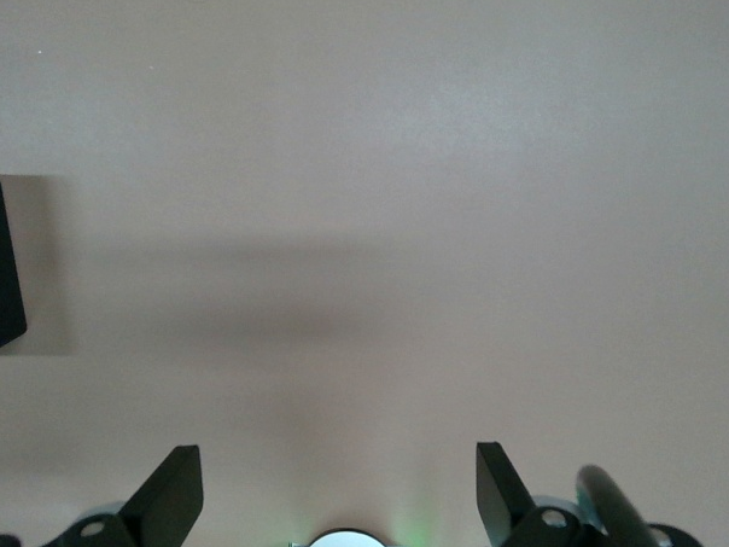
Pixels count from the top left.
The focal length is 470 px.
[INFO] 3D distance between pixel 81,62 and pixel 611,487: 28.9 inches
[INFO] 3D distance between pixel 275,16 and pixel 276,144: 5.9 inches
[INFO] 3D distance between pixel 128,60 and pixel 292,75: 8.1 inches
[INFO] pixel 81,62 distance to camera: 23.0 inches
